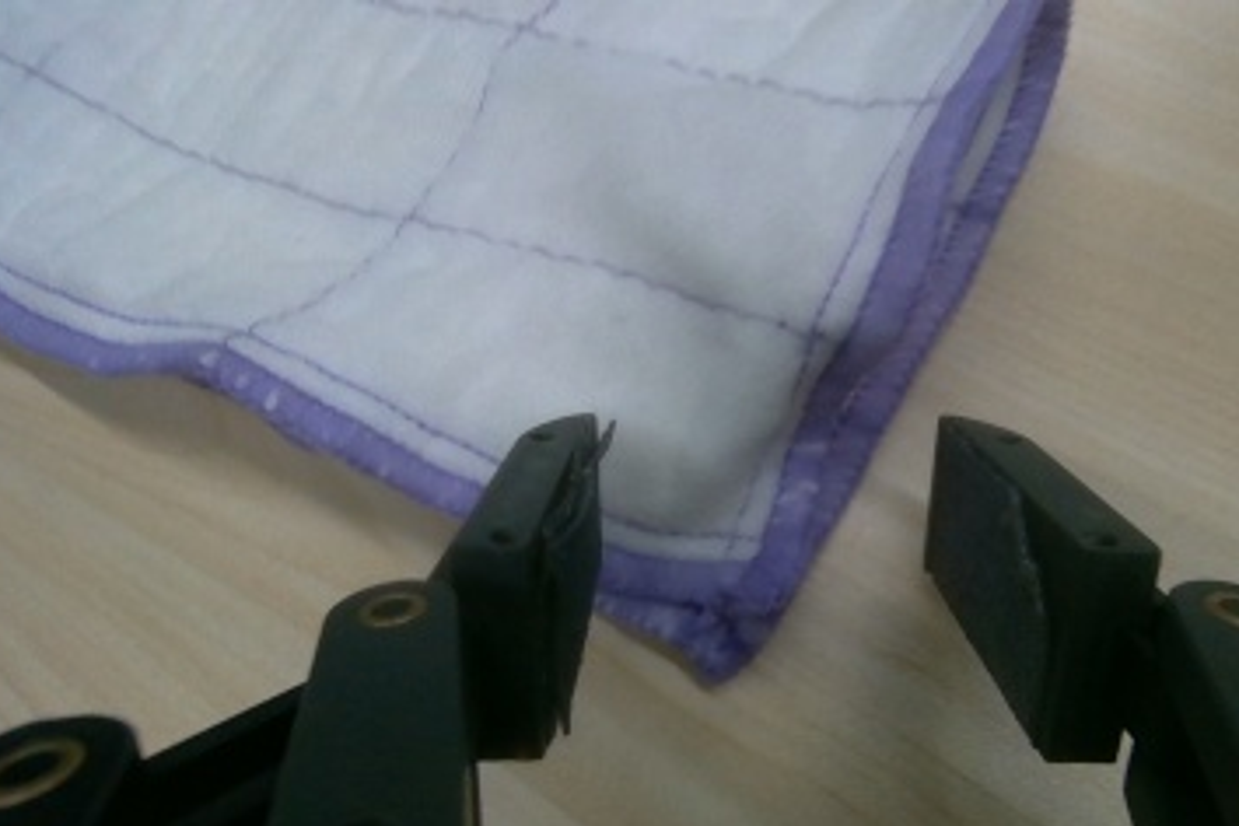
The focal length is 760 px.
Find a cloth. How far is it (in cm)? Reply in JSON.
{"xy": [453, 218], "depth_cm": 14.3}
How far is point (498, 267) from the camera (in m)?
0.137
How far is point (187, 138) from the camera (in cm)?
16.2
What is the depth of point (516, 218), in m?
0.139
